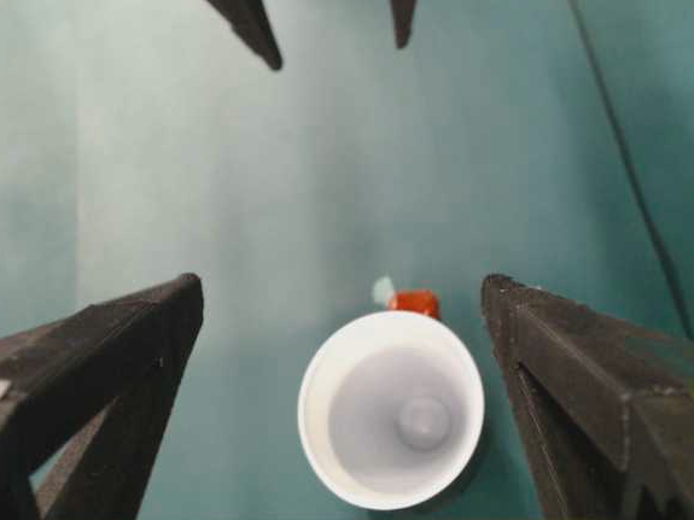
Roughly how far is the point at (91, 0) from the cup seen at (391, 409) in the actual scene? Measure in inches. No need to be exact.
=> The 3D distance between the point at (91, 0) and the cup seen at (391, 409) comes to 15 inches.
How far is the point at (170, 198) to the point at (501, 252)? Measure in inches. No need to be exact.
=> The estimated distance from the point at (501, 252) to the point at (170, 198) is 8 inches.
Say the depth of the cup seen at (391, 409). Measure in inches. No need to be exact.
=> The cup seen at (391, 409) lies at roughly 15 inches from the camera.
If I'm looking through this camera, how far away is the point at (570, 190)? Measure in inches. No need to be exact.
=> The point at (570, 190) appears at a camera distance of 17 inches.
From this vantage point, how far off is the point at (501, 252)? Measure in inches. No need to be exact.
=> The estimated depth of the point at (501, 252) from the camera is 17 inches.
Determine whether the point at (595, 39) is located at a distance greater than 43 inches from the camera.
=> No
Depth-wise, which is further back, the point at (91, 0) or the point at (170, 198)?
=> Of the point at (91, 0) and the point at (170, 198), the one sitting further away is the point at (91, 0).
